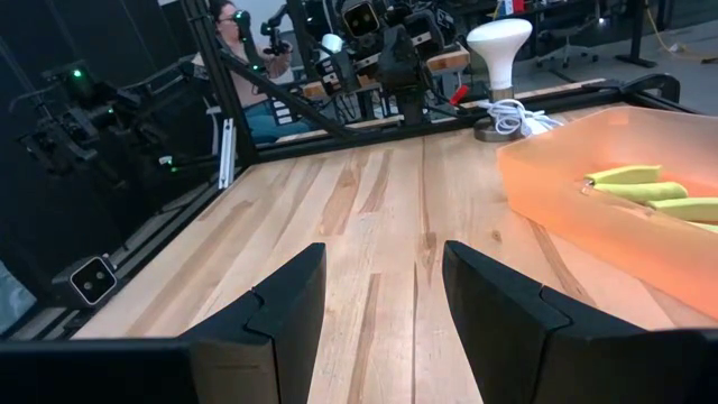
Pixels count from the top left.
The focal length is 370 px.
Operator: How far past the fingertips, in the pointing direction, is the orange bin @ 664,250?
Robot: Approximately 12.8 centimetres.
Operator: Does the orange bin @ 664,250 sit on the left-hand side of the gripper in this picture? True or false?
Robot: false
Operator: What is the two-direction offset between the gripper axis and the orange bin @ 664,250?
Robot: Right 20.4 centimetres / down 6.8 centimetres.
